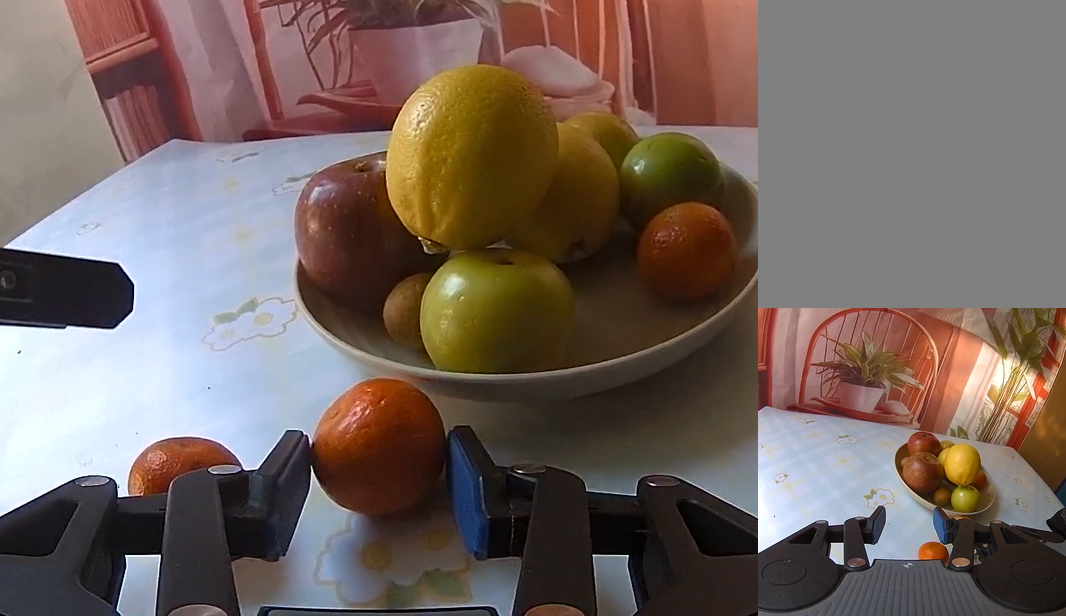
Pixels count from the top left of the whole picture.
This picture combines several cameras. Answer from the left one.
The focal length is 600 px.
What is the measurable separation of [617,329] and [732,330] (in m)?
0.045

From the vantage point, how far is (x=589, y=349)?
0.202 metres

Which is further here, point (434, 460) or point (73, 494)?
point (434, 460)

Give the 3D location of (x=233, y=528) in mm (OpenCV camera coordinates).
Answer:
(-24, 36, 93)

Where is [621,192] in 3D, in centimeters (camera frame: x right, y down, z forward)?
(9.9, -4.7, 23.4)

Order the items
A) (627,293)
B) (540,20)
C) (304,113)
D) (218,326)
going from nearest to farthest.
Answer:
(627,293) < (218,326) < (540,20) < (304,113)

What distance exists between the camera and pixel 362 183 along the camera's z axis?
226 mm

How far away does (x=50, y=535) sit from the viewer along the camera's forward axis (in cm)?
7.4

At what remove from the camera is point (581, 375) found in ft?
0.532

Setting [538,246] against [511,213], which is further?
[538,246]

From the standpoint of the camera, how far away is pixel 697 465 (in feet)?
0.508

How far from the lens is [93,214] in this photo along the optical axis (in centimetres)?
49.4

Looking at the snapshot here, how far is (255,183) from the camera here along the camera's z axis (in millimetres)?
443

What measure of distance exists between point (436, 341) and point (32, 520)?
133 mm

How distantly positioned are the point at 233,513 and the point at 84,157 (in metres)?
1.099

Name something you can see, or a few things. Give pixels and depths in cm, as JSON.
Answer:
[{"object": "mandarin", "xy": [379, 446], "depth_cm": 13.2}]

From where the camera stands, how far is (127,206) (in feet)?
1.592

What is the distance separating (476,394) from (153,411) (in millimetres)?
137
